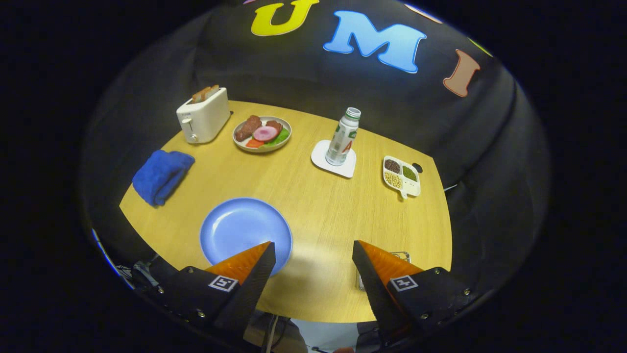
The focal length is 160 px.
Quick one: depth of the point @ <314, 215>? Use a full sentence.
The z-distance from the camera to the point @ <314, 215> is 36.7 cm.
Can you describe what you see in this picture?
A light wooden table holds a white toaster, a blue cloth, a bowl of food, a bottle on a white coaster, a small divided dish and a blue plate, with colourful letters on the dark wall behind and my open gripper in front.
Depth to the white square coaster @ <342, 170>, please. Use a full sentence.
From the lens, the white square coaster @ <342, 170> is about 47.0 cm away.
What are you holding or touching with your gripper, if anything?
Nothing that I can see
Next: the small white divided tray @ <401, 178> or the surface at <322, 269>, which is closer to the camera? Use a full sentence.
Checking the small white divided tray @ <401, 178> against the surface at <322, 269>, the one with less depth is the surface at <322, 269>.
